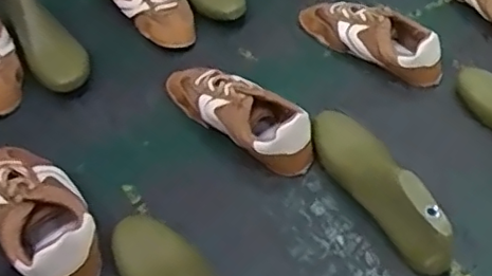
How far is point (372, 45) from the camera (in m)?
0.939
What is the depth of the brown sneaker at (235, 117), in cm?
84.4
